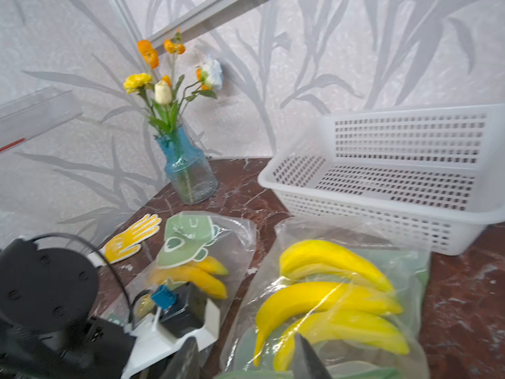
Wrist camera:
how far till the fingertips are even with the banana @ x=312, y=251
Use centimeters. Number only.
21.8
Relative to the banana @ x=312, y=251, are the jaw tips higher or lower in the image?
lower
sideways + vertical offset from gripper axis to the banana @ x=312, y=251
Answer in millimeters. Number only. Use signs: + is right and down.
+94, +113
